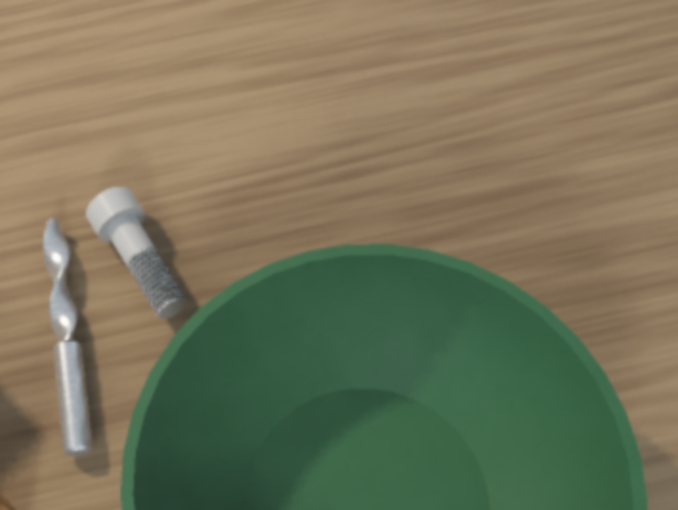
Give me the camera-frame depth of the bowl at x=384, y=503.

24.7 centimeters

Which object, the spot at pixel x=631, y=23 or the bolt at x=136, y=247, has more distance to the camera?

the spot at pixel x=631, y=23

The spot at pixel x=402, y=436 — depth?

25.5 centimeters

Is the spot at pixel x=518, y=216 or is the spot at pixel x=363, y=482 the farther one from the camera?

the spot at pixel x=518, y=216

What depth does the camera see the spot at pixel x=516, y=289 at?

23.9 centimeters

